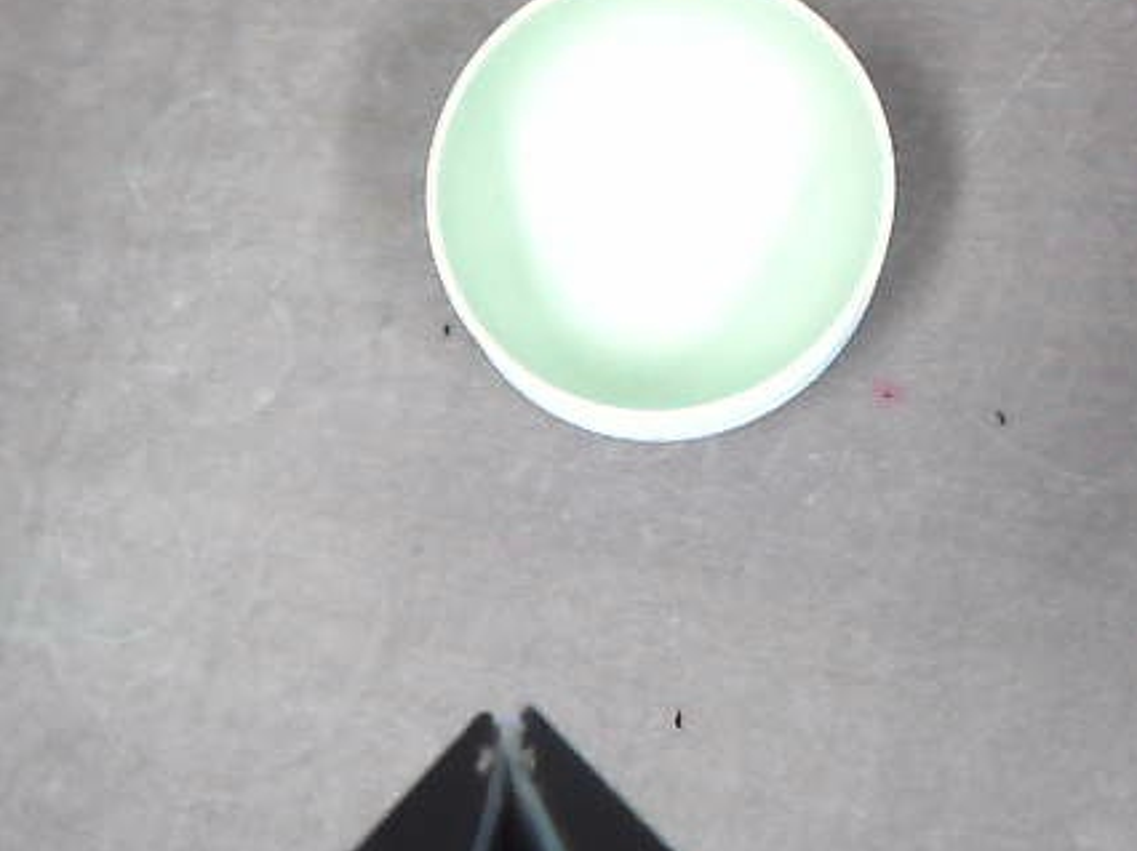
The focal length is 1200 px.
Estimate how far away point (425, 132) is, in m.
0.465
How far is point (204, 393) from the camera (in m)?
0.460
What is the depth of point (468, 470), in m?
0.439
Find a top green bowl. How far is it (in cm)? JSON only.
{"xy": [663, 196], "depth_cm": 43.1}
